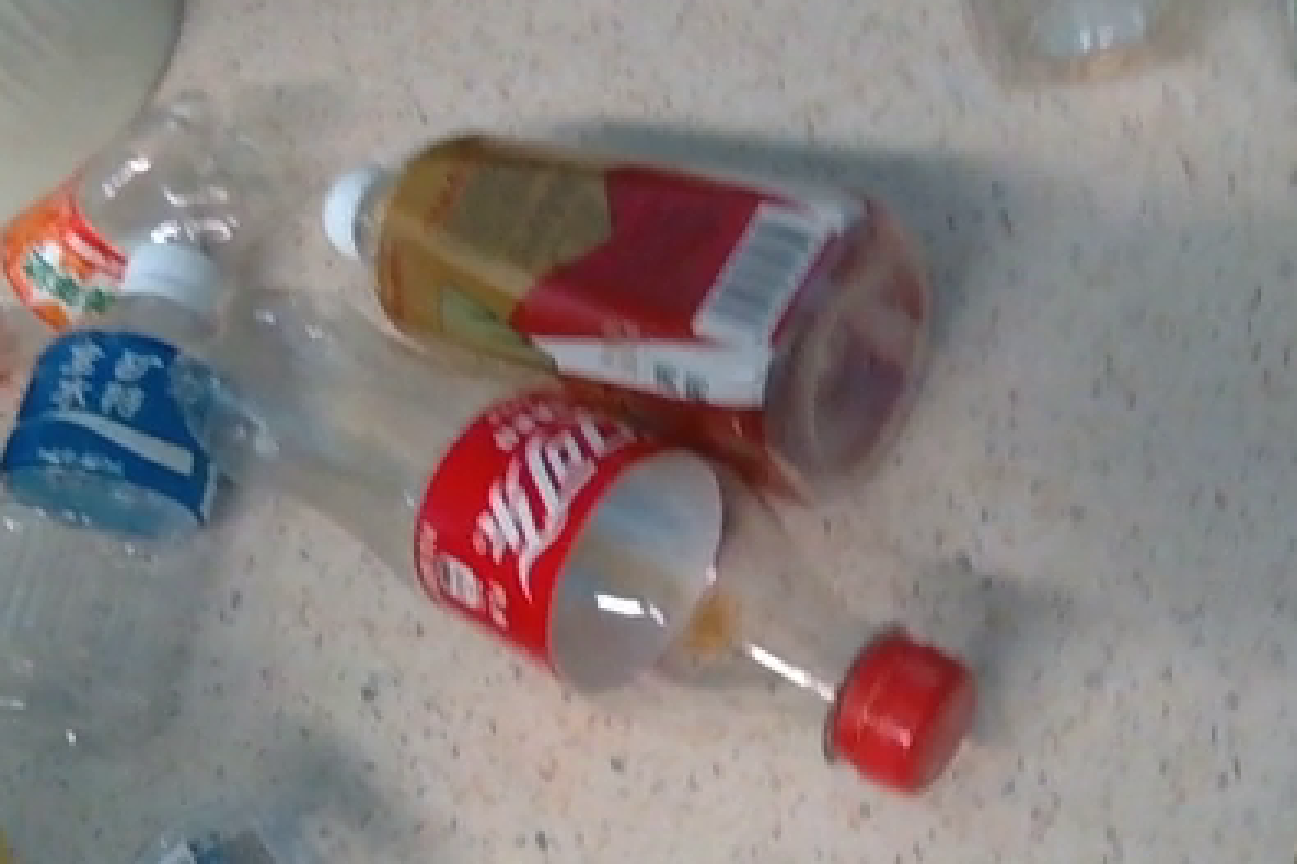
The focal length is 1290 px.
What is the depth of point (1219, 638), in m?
0.272
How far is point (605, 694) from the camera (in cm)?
32.8
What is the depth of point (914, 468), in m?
0.320
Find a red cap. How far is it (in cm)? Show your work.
Location: (904, 704)
Edges: (870, 775), (933, 649)
Apparent span = sqrt((933 - 870)^2 + (775 - 649)^2) = 141 px
Physical span ≈ 2.8 cm
Depth = focal length * physical span / apparent span = 1290 * 2.8 / 141 = 25.6 cm
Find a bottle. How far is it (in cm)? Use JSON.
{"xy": [743, 317], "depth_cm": 28.1}
